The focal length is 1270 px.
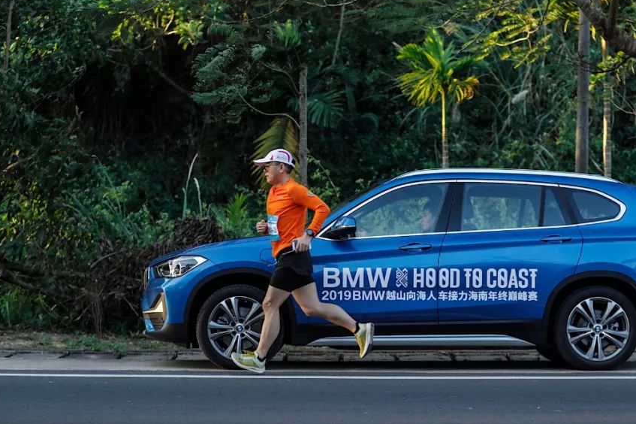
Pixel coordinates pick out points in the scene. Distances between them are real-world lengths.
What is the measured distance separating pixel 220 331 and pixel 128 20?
1138 centimetres

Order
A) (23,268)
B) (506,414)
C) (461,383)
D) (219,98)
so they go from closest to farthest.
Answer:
(506,414)
(461,383)
(23,268)
(219,98)

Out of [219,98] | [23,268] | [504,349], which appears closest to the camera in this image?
[504,349]

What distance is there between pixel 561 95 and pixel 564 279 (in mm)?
17930

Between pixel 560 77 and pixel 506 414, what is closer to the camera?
pixel 506 414

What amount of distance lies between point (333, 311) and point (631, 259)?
2.69 meters

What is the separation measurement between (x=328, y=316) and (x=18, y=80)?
17.9 ft

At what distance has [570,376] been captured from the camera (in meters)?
10.8

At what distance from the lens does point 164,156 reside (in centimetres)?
2963

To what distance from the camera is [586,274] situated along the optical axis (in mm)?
11116

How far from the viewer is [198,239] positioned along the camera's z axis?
46.9ft

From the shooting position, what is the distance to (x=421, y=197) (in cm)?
1129

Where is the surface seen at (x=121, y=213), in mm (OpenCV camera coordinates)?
(-2633, 25, 17023)

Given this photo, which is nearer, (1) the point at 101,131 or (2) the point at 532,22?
(2) the point at 532,22

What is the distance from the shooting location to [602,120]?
2948 cm

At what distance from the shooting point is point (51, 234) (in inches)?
594

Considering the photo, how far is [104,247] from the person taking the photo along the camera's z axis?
1454cm

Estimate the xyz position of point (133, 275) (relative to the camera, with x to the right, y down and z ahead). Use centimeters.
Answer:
(-210, 72, 1442)

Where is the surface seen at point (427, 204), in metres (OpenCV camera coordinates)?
(0.97, -0.06, 11.26)

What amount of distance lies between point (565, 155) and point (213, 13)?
9.14 meters

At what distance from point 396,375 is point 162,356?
2.66 meters

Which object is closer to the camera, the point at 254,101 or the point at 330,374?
the point at 330,374

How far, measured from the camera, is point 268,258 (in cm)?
1106
